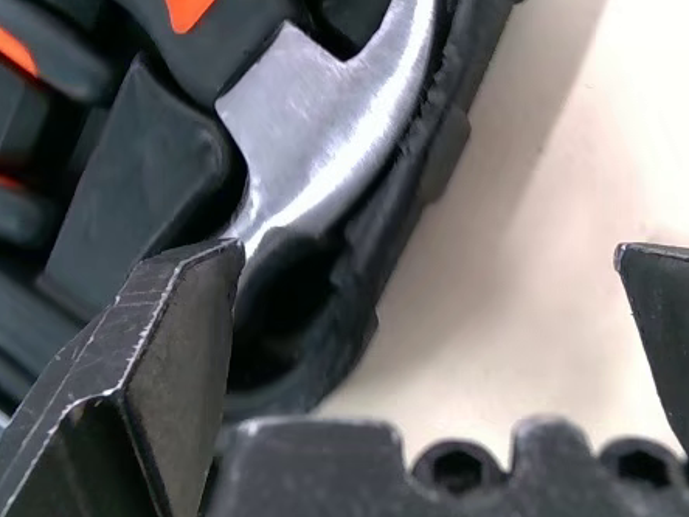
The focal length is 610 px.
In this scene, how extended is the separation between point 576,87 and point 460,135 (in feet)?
0.107

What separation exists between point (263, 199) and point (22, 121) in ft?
0.213

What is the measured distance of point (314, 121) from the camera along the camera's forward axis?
0.366 feet

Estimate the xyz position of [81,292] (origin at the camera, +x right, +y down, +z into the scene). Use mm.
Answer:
(-56, 7, 136)

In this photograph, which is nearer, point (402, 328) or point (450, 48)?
point (450, 48)

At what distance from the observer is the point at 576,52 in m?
0.120

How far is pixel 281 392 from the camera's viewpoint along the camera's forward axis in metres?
0.112

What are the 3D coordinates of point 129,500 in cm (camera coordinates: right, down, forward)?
(-2.2, 2.5, 6.5)

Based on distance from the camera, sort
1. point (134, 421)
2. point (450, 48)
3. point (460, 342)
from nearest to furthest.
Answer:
point (134, 421) → point (450, 48) → point (460, 342)

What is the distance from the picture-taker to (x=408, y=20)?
0.335ft

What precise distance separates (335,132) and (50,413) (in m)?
0.066

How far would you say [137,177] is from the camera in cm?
12.9

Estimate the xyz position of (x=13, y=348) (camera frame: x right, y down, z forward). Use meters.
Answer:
(-0.073, 0.020, 0.141)

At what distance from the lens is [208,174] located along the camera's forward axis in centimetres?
12.2

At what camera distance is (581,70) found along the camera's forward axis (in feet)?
0.392

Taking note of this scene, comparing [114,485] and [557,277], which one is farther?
[557,277]

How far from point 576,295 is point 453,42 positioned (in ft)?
0.176

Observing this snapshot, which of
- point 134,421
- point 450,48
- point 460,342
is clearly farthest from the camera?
point 460,342

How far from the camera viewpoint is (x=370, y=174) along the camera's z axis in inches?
4.12

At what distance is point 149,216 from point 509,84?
0.079m

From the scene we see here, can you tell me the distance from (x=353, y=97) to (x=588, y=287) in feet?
0.190

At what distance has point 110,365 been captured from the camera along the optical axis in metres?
0.064
